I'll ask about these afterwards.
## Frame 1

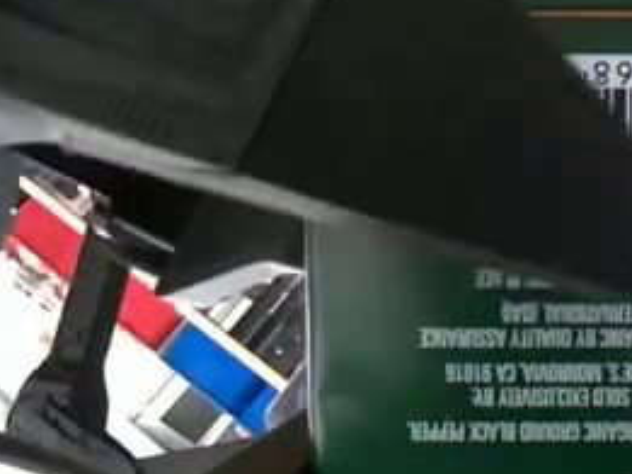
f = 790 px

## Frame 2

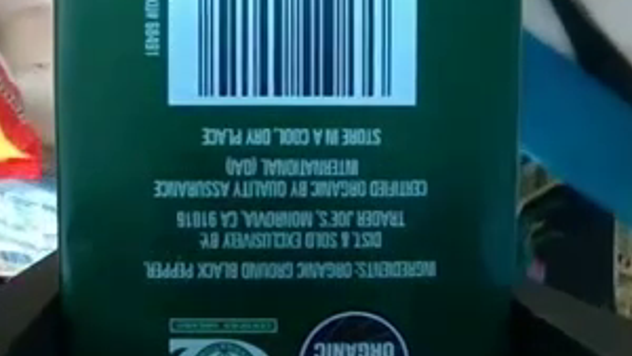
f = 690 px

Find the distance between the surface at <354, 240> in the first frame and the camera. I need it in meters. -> about 0.081 metres
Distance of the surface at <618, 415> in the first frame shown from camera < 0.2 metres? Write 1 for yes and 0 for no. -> 1
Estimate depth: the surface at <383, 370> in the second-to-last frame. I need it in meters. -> about 0.080 metres
